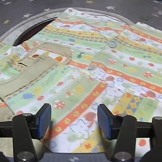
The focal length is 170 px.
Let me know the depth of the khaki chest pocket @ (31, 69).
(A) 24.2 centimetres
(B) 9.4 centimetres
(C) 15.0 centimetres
(A)
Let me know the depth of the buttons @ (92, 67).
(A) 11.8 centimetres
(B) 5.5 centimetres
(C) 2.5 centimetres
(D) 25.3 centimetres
(D)
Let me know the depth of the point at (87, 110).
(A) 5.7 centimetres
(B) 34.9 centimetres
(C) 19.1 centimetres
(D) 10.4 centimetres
(C)
